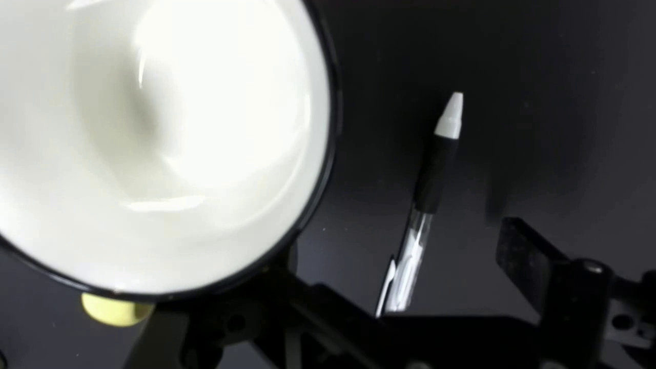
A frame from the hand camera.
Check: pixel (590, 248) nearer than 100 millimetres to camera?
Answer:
No.
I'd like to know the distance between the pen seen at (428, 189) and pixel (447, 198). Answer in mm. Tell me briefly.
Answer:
A string stretched from the pen seen at (428, 189) to pixel (447, 198) would measure 14 millimetres.
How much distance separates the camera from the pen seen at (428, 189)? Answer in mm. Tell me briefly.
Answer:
The camera sees the pen seen at (428, 189) at a depth of 174 millimetres.
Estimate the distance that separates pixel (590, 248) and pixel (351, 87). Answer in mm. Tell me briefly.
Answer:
The distance from pixel (590, 248) to pixel (351, 87) is 144 millimetres.
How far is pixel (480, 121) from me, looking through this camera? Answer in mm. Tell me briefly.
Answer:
Along the camera's viewing axis, pixel (480, 121) is 170 millimetres out.
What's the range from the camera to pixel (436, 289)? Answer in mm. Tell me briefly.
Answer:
The distance from the camera to pixel (436, 289) is 196 millimetres.
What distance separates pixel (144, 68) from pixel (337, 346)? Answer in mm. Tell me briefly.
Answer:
The segment joining pixel (144, 68) and pixel (337, 346) has a length of 136 millimetres.
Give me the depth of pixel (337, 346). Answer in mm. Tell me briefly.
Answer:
The range from the camera to pixel (337, 346) is 79 millimetres.
